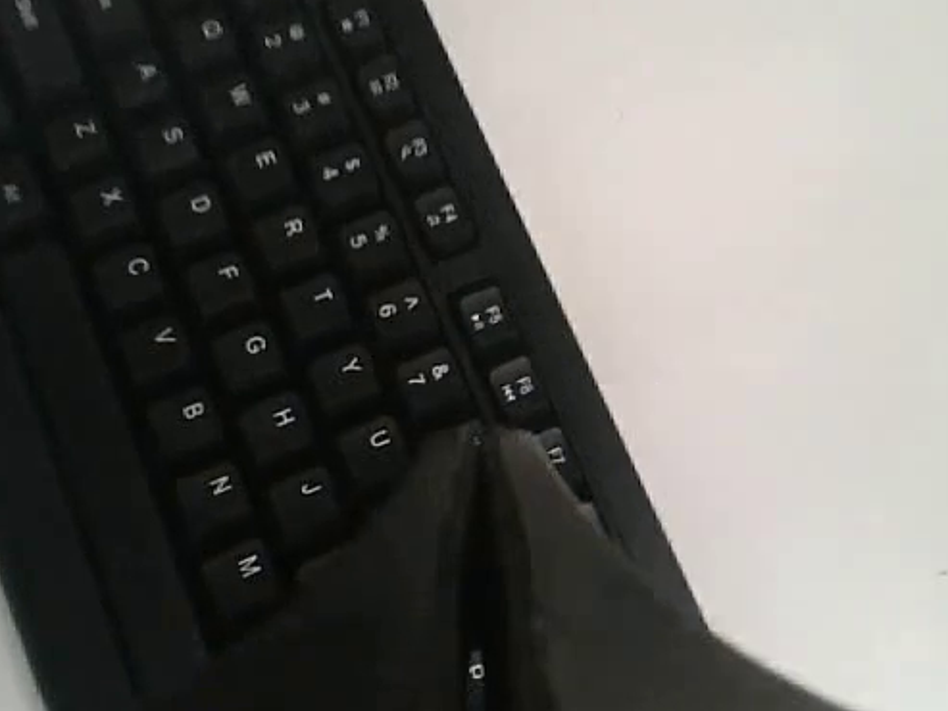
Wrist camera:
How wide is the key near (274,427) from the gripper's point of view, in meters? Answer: It measures about 0.015 metres.
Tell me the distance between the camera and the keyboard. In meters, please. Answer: I'd estimate 0.231 metres.
